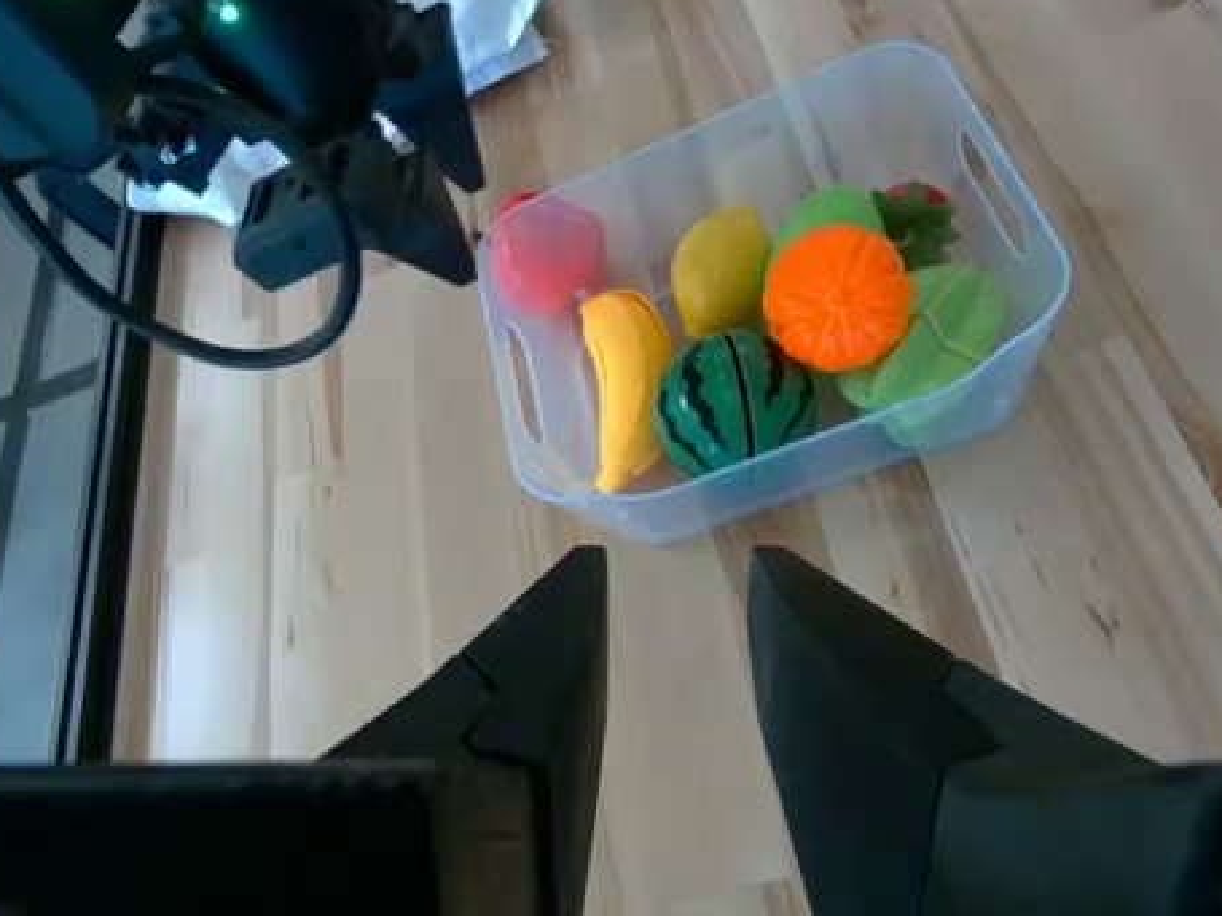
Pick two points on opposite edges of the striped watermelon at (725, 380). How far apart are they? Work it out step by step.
Actual size ≈ 4.9 cm
Edge pixels: (711, 336), (751, 456)
Apparent size = sqrt((751 - 711)^2 + (456 - 336)^2) = 126 px
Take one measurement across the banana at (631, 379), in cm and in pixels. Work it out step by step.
Actual size ≈ 7.7 cm
Edge pixels: (623, 292), (640, 474)
Apparent size = sqrt((640 - 623)^2 + (474 - 292)^2) = 183 px
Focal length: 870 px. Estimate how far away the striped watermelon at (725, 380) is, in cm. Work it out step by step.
Distance from the camera = focal length * actual size / apparent size = 870 * 4.9 / 126 = 33.8 cm
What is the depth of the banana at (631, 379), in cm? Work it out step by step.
Distance from the camera = focal length * actual size / apparent size = 870 * 7.7 / 183 = 36.6 cm
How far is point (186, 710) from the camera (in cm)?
41.7
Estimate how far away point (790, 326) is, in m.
0.314
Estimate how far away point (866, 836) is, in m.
0.071
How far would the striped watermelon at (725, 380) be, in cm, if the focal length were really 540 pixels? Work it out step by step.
Distance from the camera = focal length * actual size / apparent size = 540 * 4.9 / 126 = 21.0 cm
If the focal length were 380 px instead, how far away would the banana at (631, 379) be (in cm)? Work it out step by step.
Distance from the camera = focal length * actual size / apparent size = 380 * 7.7 / 183 = 16.0 cm
